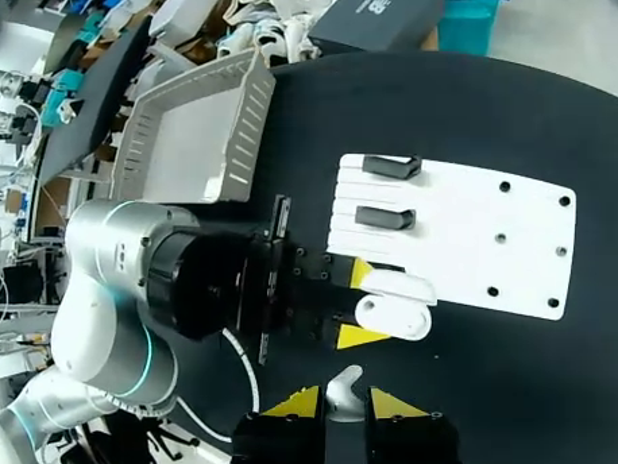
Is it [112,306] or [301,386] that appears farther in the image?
[301,386]

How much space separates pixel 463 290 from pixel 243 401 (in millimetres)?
371

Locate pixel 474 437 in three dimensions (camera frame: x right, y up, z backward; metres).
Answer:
(0.207, -0.257, -0.246)

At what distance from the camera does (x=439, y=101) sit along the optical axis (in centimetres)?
31.7

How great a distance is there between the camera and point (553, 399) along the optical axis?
20.7 cm

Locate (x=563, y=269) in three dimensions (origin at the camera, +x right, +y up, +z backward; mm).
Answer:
(285, -28, -225)

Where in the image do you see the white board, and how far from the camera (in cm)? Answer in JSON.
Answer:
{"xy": [482, 232], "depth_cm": 27.3}

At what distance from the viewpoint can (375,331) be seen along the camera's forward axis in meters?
0.17

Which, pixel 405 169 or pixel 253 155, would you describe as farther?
pixel 253 155

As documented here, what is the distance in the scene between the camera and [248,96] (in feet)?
1.22

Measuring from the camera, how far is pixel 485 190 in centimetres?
27.6

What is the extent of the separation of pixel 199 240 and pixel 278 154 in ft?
0.89

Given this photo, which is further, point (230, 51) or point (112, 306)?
point (230, 51)

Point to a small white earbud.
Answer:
(343, 389)

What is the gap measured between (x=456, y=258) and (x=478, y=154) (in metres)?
0.13

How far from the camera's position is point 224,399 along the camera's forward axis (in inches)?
16.19

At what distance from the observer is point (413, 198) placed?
311 mm

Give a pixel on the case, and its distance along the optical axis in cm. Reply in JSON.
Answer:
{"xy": [394, 314], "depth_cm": 16.6}

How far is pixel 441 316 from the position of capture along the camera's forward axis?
0.29 meters

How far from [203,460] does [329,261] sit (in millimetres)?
2113
